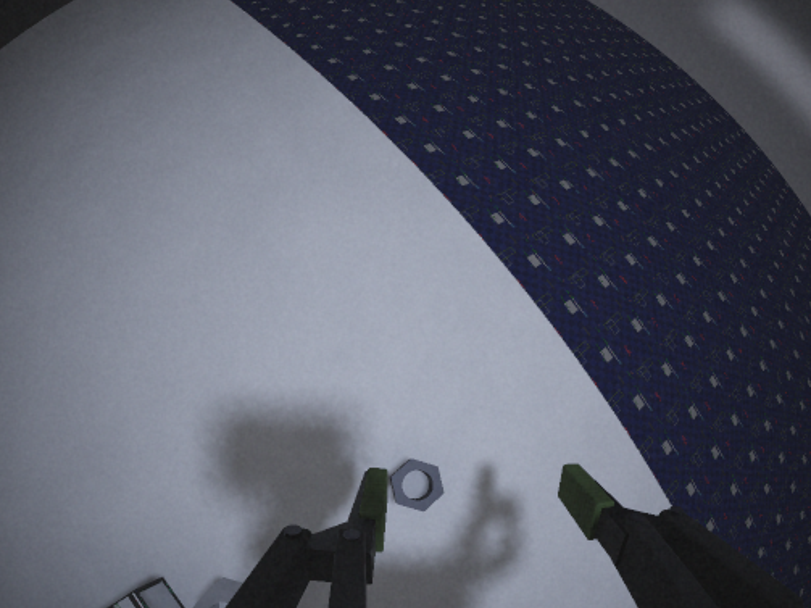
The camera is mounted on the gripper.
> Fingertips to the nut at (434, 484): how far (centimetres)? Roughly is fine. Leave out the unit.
7
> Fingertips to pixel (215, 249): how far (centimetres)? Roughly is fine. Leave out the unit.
22
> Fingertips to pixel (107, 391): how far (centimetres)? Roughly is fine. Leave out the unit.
23
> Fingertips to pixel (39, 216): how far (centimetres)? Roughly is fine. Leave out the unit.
42
